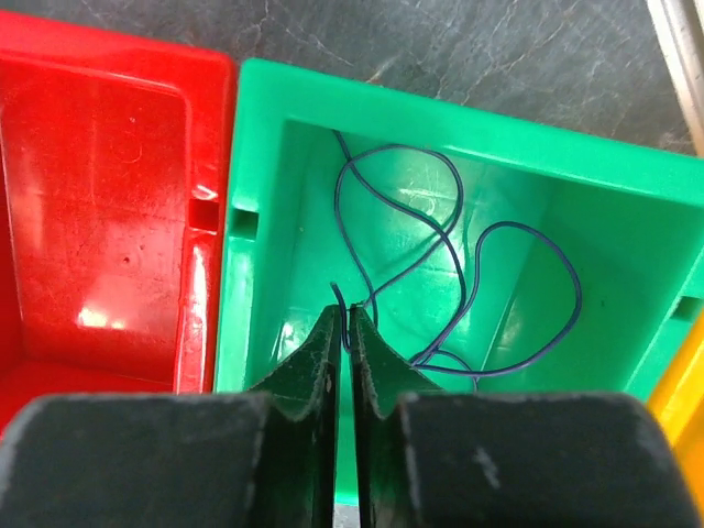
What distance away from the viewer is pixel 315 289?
191mm

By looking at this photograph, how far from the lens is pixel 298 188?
0.15m

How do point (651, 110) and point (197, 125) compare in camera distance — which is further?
point (651, 110)

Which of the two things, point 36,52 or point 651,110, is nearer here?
point 36,52

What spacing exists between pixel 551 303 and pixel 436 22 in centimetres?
11.1

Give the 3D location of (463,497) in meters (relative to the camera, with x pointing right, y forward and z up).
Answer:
(0.009, 0.032, -0.018)

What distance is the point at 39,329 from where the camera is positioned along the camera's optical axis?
0.665 ft

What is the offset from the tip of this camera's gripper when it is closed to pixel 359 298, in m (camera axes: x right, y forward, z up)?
(0.006, 0.042, 0.003)

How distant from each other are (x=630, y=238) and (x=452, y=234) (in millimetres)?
69

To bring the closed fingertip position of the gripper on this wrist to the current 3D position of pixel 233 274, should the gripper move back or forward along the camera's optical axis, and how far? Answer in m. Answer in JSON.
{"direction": "back", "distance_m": 0.044}

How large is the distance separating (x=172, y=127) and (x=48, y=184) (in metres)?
0.06

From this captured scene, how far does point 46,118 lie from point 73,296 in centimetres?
7.9

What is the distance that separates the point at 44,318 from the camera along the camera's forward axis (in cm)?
20.0

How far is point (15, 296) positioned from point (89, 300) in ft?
0.11

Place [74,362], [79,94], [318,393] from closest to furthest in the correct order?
[318,393] < [79,94] < [74,362]

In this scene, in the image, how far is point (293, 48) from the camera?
157mm

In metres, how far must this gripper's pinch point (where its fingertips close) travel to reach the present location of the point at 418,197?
0.06

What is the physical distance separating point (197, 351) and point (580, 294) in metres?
0.12

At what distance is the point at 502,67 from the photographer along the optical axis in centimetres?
15.8

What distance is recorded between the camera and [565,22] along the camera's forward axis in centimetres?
15.2

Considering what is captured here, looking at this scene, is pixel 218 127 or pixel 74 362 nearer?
pixel 218 127

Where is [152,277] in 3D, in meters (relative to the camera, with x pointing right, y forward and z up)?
(-0.089, 0.193, -0.006)

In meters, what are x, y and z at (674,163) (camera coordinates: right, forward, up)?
(0.072, 0.094, 0.022)

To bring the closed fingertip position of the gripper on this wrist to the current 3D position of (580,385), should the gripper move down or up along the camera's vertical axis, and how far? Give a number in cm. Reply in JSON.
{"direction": "down", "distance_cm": 2.1}

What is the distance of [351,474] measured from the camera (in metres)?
0.19

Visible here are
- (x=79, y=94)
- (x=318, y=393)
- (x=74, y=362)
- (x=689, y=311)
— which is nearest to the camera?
(x=318, y=393)

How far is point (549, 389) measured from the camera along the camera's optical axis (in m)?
0.16
